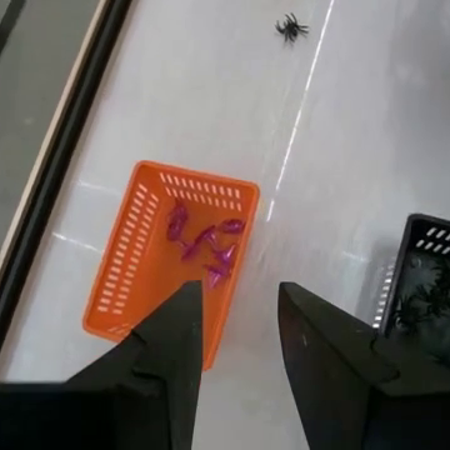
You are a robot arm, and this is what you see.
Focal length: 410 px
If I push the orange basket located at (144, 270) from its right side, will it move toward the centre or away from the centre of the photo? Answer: away from the centre
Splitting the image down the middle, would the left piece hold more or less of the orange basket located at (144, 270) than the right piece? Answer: more
